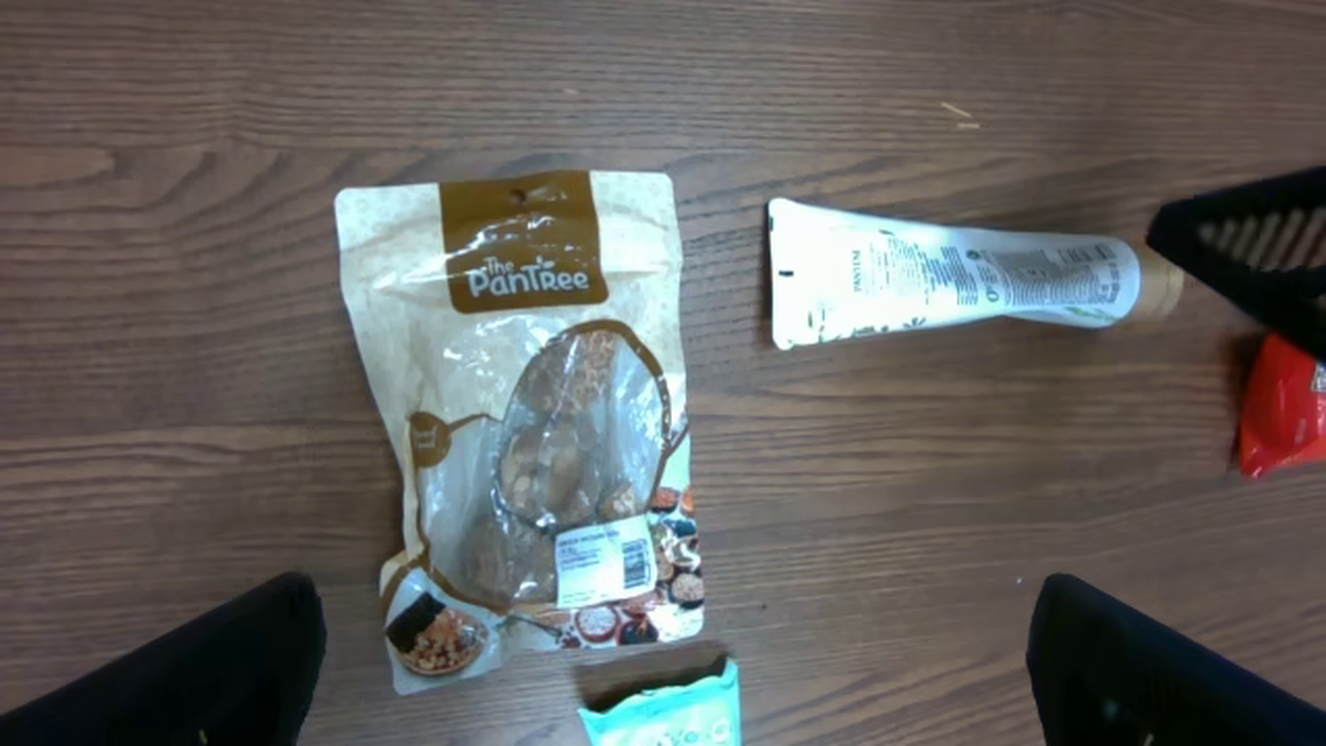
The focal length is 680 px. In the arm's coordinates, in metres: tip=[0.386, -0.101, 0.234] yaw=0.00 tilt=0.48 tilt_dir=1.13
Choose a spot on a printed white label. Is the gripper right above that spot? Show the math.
Printed white label: pixel (606, 552)
Spot straight below the gripper: (562, 435)
Offset right in the image ≈ 0.021 m
Offset up in the image ≈ -0.055 m
Image right, in the arm's axes = (cos(yaw), sin(yaw)) = (cos(0.00), sin(0.00)) = (1.000, 0.000)
Image up, in the arm's axes = (-sin(yaw), cos(yaw)) = (0.000, 1.000)
Move = offset right × image right + offset up × image up = 0.021 × (1.000, 0.000) + (-0.055) × (0.000, 1.000) = (0.021, -0.055) m
Target = tip + move = (0.386, -0.101) + (0.021, -0.055) = (0.407, -0.156) m
Length of the move = √(0.021² + (-0.055)²) = 0.059 m
Lined up (within 0.02 m)? 0.059 ≥ 0.02, so no
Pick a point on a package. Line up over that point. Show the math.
Package: pixel (512, 272)
Spot straight below the gripper: (562, 435)
Offset right in the image ≈ -0.022 m
Offset up in the image ≈ 0.073 m
Image right, in the arm's axes = (cos(yaw), sin(yaw)) = (cos(0.00), sin(0.00)) = (1.000, 0.000)
Image up, in the arm's axes = (-sin(yaw), cos(yaw)) = (0.000, 1.000)
Move = offset right × image right + offset up × image up = -0.022 × (1.000, 0.000) + 0.073 × (0.000, 1.000) = (-0.022, 0.073) m
Target = tip + move = (0.386, -0.101) + (-0.022, 0.073) = (0.364, -0.028) m
Length of the move = √((-0.022)² + 0.073²) = 0.076 m
Already lined up (within 0.02 m)? 0.076 ≥ 0.02, so no
